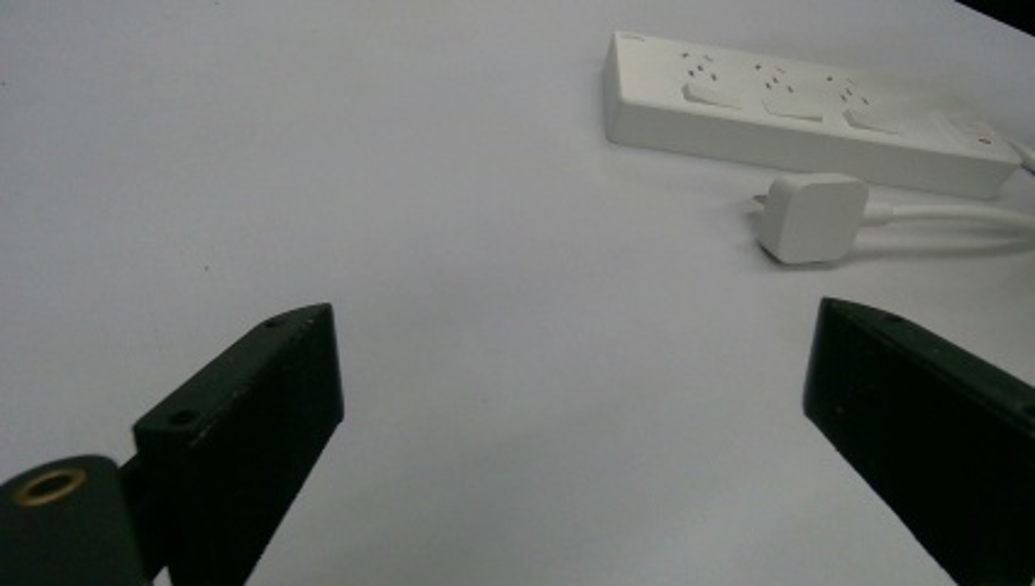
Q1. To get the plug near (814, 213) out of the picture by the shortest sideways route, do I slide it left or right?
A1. right

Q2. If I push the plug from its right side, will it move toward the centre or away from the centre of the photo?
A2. toward the centre

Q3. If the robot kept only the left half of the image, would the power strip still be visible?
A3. no

